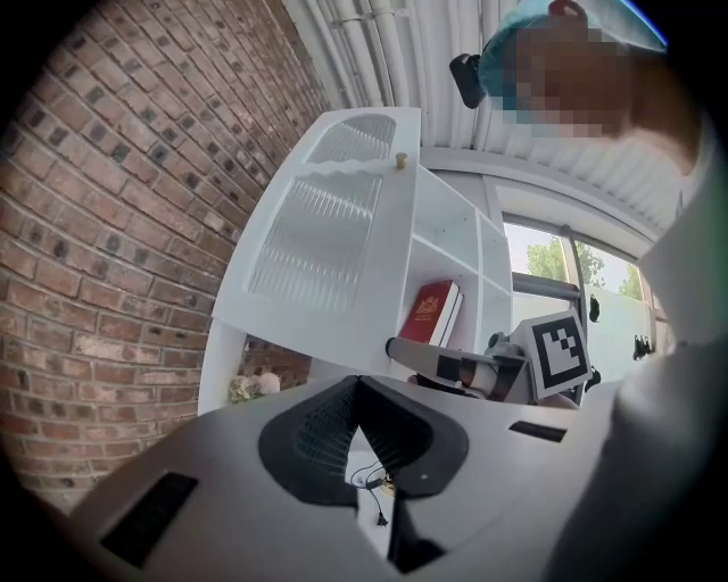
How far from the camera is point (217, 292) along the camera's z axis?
447 mm

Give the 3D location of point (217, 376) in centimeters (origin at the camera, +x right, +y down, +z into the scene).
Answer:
(-30.4, 18.6, 27.6)

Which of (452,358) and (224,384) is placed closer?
(452,358)

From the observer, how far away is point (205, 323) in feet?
1.354

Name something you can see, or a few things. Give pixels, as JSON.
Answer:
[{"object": "door", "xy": [324, 229]}]

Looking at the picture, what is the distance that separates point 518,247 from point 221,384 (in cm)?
204.9

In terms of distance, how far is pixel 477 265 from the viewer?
22.02 inches

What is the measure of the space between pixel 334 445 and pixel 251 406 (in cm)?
4.9

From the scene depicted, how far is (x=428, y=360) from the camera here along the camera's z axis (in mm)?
147

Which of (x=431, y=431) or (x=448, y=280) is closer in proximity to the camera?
(x=431, y=431)

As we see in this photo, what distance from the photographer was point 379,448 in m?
0.076

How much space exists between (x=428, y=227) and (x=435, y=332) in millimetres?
547

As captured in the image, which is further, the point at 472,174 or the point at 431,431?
the point at 472,174

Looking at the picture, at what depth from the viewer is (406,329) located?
621 mm

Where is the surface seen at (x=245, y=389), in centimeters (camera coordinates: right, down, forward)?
(-31.0, 26.7, 36.7)

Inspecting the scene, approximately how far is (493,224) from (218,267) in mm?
1109

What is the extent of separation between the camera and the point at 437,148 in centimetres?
117.6

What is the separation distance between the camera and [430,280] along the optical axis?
0.672 metres
